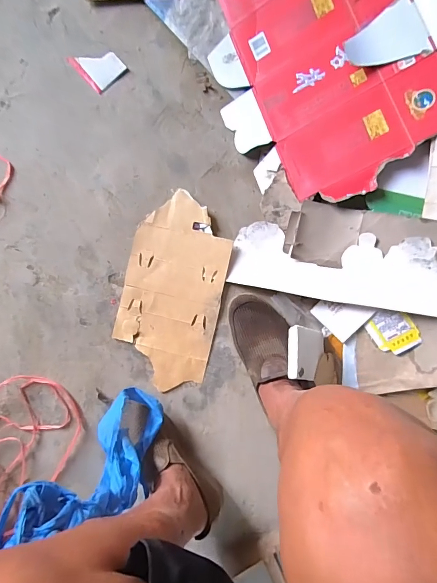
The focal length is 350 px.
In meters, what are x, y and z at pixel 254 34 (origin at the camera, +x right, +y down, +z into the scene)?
(0.071, -0.505, 0.694)

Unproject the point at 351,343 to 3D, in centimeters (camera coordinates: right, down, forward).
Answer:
(24.0, 9.4, 63.5)

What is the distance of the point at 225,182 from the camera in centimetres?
69.9

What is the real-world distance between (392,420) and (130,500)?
0.455 m

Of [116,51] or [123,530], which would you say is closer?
[123,530]

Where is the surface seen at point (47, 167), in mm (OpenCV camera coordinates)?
(-347, -252, 718)

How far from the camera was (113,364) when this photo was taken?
0.687m

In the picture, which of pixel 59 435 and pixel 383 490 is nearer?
pixel 383 490

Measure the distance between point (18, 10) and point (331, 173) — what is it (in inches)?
30.43

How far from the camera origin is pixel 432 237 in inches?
22.23

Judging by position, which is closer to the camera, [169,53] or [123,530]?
[123,530]

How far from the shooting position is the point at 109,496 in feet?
1.593

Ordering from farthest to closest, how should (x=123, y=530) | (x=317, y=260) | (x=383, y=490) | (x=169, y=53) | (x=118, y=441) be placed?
(x=169, y=53)
(x=317, y=260)
(x=118, y=441)
(x=123, y=530)
(x=383, y=490)

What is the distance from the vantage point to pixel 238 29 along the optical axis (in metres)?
0.706

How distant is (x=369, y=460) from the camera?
0.160m

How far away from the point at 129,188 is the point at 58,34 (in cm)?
38.7

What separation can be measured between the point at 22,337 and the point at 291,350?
1.715 ft

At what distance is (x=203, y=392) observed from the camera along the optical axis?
664mm

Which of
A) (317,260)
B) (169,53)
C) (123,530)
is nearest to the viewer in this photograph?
(123,530)

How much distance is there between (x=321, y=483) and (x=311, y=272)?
20.27 inches

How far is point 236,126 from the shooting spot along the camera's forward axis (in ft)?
2.304

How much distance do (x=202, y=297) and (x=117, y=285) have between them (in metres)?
0.171

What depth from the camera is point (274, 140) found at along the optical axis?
26.58 inches
